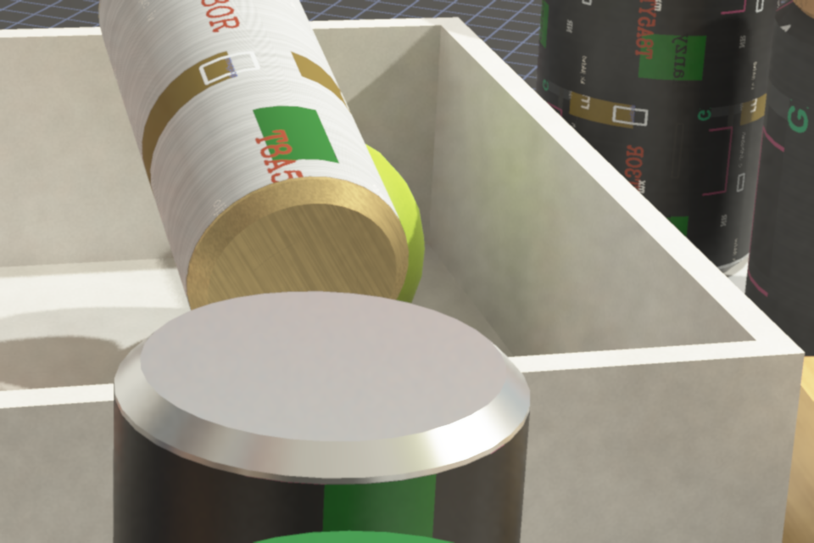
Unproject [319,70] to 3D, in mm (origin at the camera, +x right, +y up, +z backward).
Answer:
(-22, 50, -595)

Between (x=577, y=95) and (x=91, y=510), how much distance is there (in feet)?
0.969

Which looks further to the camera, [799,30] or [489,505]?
[799,30]

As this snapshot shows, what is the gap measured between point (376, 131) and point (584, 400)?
25.5cm

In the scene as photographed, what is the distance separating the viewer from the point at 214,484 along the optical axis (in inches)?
13.98

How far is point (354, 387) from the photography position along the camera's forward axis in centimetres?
37.1

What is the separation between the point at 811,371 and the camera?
58.4 centimetres

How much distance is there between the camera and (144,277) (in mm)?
724

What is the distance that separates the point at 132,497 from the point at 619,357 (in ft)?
0.530

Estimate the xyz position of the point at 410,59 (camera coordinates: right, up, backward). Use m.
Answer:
(0.001, 0.065, -0.736)

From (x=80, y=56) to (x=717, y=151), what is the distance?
195mm

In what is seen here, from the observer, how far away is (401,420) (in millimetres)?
361

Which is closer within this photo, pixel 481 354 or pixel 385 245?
pixel 481 354

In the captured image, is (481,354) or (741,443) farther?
(741,443)

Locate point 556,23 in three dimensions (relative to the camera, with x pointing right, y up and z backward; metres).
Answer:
(0.046, 0.076, -0.735)

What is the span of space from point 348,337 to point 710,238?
14.58 inches

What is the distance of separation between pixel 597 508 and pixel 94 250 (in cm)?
26.4

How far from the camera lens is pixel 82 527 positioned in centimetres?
48.2

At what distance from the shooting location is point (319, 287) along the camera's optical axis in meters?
0.558

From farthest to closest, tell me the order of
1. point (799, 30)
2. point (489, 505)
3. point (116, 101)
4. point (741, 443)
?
point (116, 101)
point (799, 30)
point (741, 443)
point (489, 505)

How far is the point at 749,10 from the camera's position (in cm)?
72.1

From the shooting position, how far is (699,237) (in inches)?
29.21

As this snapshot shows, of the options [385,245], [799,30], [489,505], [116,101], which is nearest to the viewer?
[489,505]
